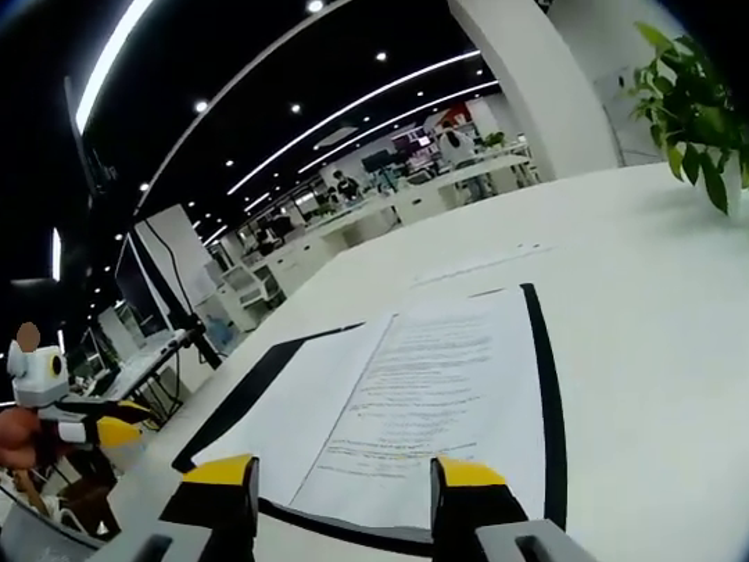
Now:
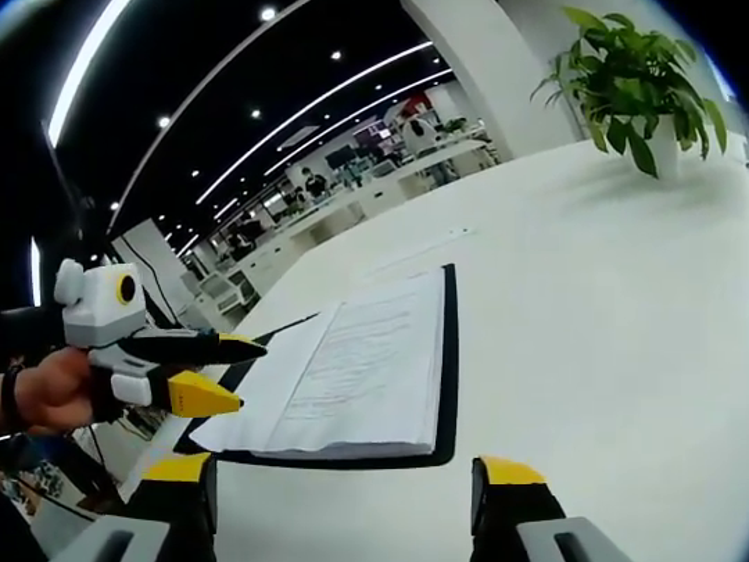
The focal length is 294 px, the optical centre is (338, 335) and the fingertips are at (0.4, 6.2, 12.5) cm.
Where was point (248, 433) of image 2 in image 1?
[271, 471]
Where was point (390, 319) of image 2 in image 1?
[465, 343]
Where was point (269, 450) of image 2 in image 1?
[302, 505]
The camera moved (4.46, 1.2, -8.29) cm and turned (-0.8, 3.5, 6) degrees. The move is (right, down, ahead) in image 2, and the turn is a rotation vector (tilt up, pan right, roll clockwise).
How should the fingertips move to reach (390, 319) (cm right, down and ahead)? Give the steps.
In image 1: (465, 343)
Lens distortion: too large to triangulate
Depth: about 37.0 cm
Right of the camera = (x - centre x) * depth / focal length = (390 - 338) * 37.0 / 294 = 6.5 cm
Down from the camera = (y - centre y) * depth / focal length = (319 - 335) * 37.0 / 294 = -2.0 cm
Offset = (right, down, depth) - fingertips = (6.5, -2.0, 37.0) - (0.4, 6.2, 12.5) = (6.1, -8.2, 24.5) cm
Between the fingers? no
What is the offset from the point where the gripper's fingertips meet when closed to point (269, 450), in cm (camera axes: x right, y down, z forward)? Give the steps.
In image 1: (302, 505)
Lens distortion: too large to triangulate
Depth: about 29.0 cm
Right of the camera: about -7.3 cm
Down from the camera: about 12.2 cm
Offset = (right, down, depth) - fingertips = (-7.3, 12.2, 29.0) - (0.4, 6.2, 12.5) = (-7.7, 6.0, 16.5) cm
Between the fingers? no
